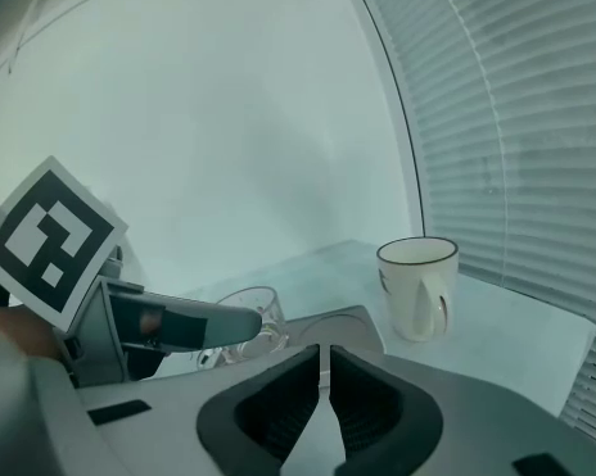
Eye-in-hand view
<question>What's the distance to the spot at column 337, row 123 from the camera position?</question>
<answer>19.4 inches</answer>
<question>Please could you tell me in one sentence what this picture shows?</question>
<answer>The picture shows a gripper's view of a pale table holding a mug and a clear glass, next to a window with blinds.</answer>
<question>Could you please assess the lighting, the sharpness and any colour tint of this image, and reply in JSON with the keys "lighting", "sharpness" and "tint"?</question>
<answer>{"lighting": "fairly bright and diffuse", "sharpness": "somewhat soft", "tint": "greenish-blue"}</answer>
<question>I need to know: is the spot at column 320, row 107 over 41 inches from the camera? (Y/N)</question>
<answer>N</answer>
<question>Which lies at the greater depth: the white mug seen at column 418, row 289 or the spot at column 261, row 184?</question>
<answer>the spot at column 261, row 184</answer>
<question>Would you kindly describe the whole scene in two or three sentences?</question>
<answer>A gripper with dark jaws reaches in from the bottom of the view towards a pale tabletop, with a black-and-white square marker visible on the left. On the table are a light-coloured mug with a dark rim, a clear glass and a flat grey item. Behind them are a plain pale wall and, on the right, closed window blinds.</answer>
